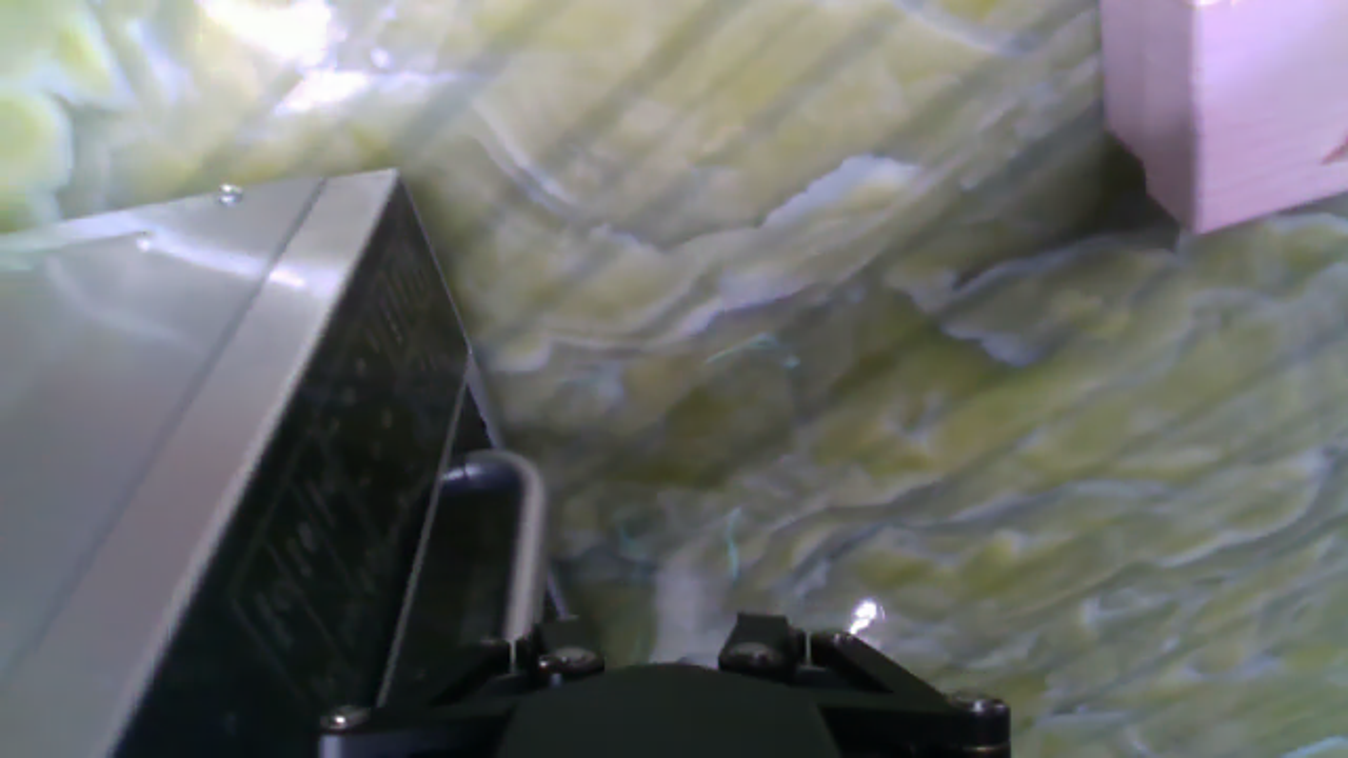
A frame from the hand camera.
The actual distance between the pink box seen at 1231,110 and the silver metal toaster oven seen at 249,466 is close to 27.0 centimeters.
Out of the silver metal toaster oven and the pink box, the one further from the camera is the pink box.
